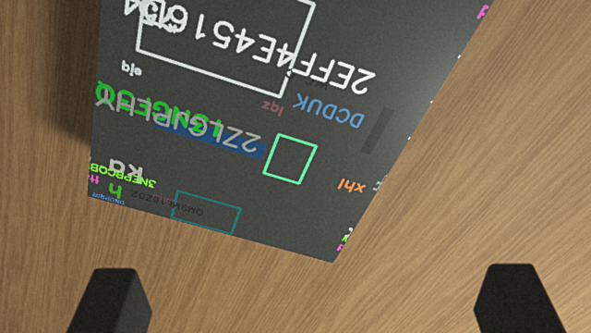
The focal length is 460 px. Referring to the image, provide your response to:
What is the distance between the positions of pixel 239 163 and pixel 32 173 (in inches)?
5.96

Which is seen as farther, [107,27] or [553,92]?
[553,92]

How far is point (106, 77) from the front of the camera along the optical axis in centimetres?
21.3

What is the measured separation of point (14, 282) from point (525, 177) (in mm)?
387

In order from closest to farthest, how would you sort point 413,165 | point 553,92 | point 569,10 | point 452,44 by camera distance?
point 452,44
point 569,10
point 553,92
point 413,165

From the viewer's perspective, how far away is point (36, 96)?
26.0 centimetres

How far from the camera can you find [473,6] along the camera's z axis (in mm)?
184

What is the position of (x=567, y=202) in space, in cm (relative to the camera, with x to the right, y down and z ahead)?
(17.0, 2.2, 28.7)

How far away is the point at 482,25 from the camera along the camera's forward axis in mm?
222

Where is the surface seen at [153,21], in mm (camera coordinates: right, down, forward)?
(-60, -62, 196)

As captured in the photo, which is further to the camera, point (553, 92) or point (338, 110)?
point (553, 92)

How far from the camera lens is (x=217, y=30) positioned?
19.7 centimetres

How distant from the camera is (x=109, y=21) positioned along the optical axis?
19.7cm

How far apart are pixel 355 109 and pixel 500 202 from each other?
13.4 cm

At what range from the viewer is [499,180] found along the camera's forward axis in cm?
27.9

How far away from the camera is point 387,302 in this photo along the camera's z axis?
359 millimetres

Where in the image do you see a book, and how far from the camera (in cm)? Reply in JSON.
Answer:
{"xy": [266, 108], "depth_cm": 21.9}

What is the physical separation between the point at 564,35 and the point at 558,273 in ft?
0.60
